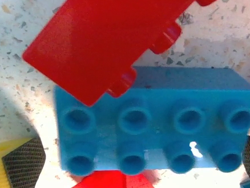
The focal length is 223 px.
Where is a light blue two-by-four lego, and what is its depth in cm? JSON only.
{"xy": [156, 118], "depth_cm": 7.0}
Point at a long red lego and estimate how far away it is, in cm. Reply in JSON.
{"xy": [134, 4], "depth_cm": 4.6}
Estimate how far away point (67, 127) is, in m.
0.063
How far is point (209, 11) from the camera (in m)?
0.078
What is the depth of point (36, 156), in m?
0.089
